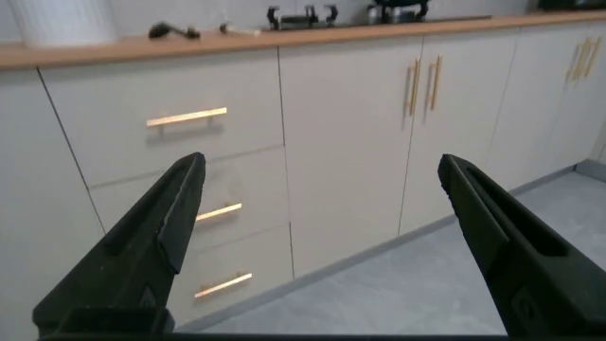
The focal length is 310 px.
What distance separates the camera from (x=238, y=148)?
68.0 centimetres

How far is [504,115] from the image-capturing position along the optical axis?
3.665 feet

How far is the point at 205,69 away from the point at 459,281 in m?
0.989

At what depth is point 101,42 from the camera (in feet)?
1.716

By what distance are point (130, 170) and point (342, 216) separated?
585 mm

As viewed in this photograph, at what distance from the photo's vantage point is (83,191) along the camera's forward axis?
57.3 centimetres

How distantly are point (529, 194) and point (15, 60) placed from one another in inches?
72.78

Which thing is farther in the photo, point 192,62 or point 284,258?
point 284,258

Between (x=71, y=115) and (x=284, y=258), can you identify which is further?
(x=284, y=258)

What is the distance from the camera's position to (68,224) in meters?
0.586

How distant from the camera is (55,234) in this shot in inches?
22.98

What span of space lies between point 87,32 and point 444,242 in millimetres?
1211

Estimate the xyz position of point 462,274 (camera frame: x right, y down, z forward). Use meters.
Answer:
(0.544, 0.350, 1.034)

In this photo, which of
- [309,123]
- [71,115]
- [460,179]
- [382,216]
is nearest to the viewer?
[460,179]

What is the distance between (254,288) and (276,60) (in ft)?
2.063

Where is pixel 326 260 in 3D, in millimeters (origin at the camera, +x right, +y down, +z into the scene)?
(82, 290, 997)

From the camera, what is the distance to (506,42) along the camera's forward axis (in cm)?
94.4

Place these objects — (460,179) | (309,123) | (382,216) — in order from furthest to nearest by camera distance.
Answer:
(382,216) → (309,123) → (460,179)

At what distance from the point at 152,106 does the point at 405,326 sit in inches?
33.75

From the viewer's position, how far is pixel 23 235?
560mm

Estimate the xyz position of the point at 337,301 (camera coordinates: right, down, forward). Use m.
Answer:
(0.113, 0.406, 0.953)

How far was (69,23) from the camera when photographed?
1.627ft
